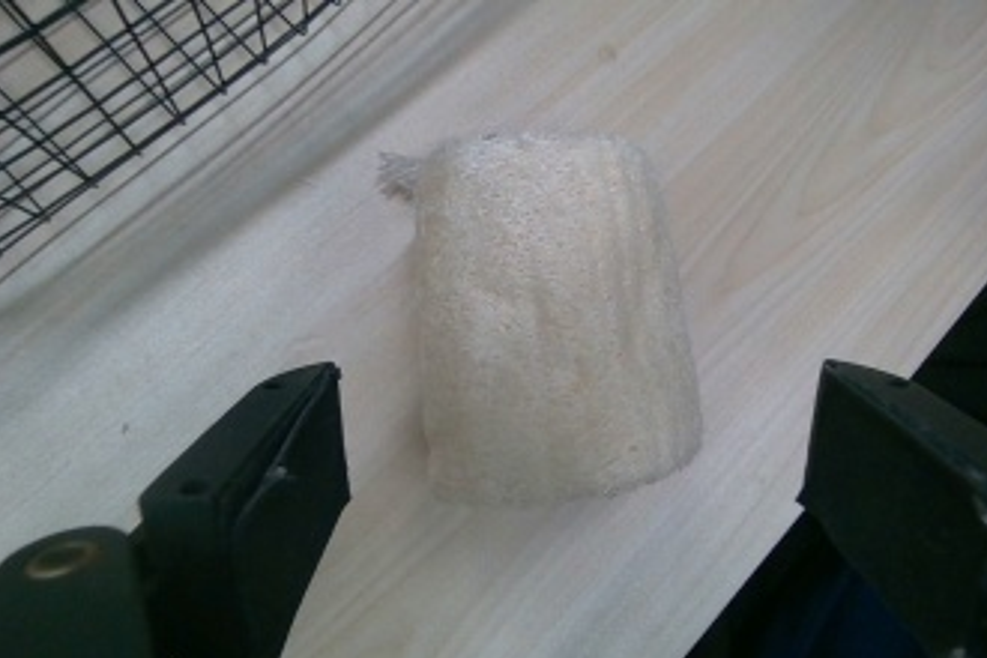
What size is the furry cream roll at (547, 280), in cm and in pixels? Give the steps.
True size ≈ 7.5 cm
Edges: (532, 136), (570, 499)
Apparent size = √((570 − 532)² + (499 − 136)²) = 365 px
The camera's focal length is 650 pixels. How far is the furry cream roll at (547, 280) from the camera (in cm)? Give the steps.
Depth = focal length × true size / apparent size = 650 × 7.5 / 365 = 13.4 cm
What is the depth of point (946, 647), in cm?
7.0
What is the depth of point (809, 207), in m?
0.218
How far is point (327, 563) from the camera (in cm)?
17.5
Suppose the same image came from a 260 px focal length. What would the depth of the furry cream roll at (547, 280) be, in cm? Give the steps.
Depth = focal length × true size / apparent size = 260 × 7.5 / 365 = 5.3 cm
